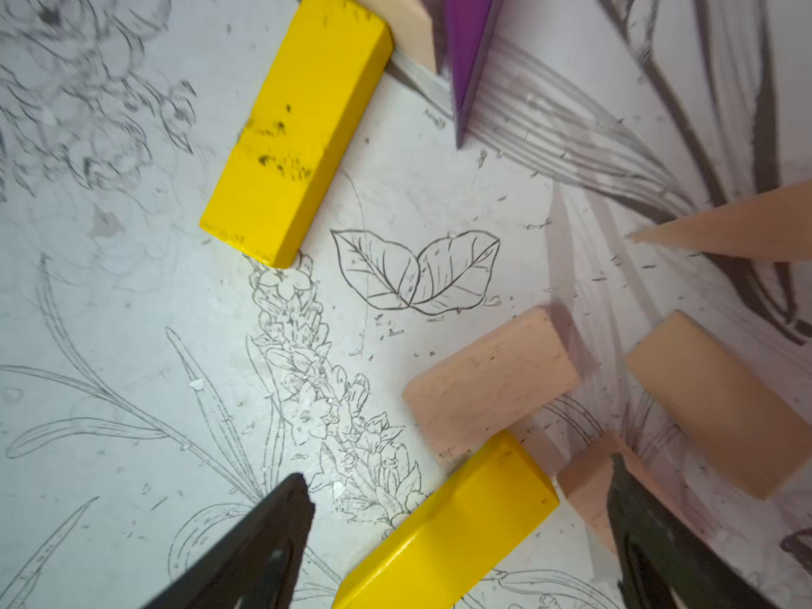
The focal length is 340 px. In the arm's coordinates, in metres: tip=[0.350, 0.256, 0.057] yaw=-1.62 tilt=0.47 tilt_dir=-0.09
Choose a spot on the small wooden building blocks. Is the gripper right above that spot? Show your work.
Small wooden building blocks: at (489, 379)
Spot straight below the gripper: (458, 447)
Error right in the image: about 0.011 m
Error up in the image: about 0.023 m
Image right, in the arm's axes = (cos(yaw), sin(yaw)) = (cos(-1.62), sin(-1.62)) = (-0.049, -0.999)
Image up, in the arm's axes = (-sin(yaw), cos(yaw)) = (0.999, -0.049)
Move = error right * image right + error up * image up = 0.011 * (-0.049, -0.999) + 0.023 * (0.999, -0.049) = (0.022, -0.012) m
Target = tip + move = (0.350, 0.256) + (0.022, -0.012) = (0.372, 0.244) m
Length of the move = sqrt(0.022^2 + (-0.012)^2) = 0.025 m
Lined up (within 0.02 m)? 0.025 >= 0.02, so no
